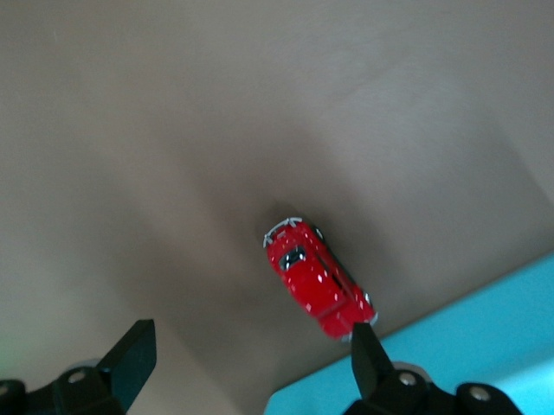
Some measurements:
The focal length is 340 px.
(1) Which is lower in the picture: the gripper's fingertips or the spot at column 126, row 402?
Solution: the spot at column 126, row 402
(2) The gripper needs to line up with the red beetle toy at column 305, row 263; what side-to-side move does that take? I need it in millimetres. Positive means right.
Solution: 31
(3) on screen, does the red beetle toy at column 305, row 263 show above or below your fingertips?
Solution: above
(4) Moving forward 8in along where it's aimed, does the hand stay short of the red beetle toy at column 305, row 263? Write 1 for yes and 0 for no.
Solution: 0
